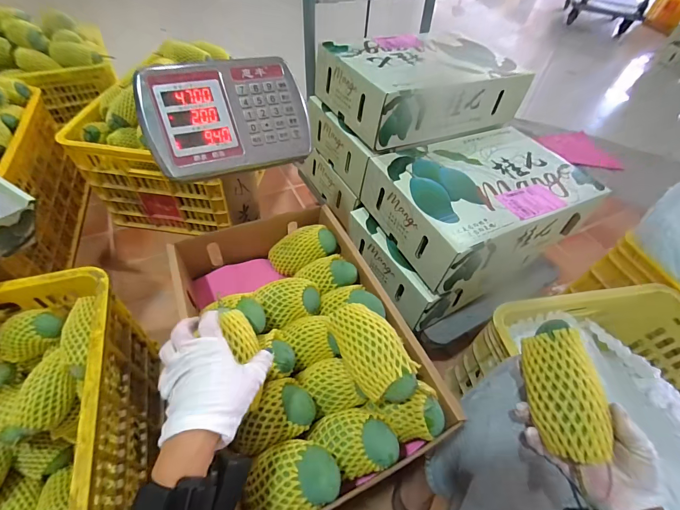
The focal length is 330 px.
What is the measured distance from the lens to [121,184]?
92.7cm

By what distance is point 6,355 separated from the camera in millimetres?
557

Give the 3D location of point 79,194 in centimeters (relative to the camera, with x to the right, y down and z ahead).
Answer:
(-85.9, -19.8, 107.0)

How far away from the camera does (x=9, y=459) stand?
564 millimetres

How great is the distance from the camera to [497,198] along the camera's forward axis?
2.089 ft

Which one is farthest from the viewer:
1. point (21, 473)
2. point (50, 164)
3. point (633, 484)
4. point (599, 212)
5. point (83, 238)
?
point (599, 212)

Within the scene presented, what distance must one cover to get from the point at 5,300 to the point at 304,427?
1.833 ft

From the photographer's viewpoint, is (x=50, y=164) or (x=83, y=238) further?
(x=83, y=238)

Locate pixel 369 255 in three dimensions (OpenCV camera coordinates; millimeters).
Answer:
(69, 1, 759)

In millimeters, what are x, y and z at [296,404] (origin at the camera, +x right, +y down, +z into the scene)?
(-52, 177, 385)

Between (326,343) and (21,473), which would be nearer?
(326,343)

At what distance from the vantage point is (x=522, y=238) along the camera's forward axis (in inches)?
24.58

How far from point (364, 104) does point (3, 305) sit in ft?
2.489

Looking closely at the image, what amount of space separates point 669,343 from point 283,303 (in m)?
0.832

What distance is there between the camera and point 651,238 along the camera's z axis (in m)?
0.725

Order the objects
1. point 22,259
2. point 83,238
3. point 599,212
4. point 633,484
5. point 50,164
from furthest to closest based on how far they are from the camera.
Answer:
point 599,212 → point 83,238 → point 50,164 → point 22,259 → point 633,484

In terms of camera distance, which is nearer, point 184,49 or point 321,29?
point 321,29

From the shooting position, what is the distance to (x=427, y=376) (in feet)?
1.375

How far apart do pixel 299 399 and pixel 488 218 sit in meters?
0.445

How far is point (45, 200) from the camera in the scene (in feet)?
2.856

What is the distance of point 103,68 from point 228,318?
1.167m

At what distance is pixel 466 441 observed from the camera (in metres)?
0.440

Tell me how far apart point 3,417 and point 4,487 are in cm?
12.8
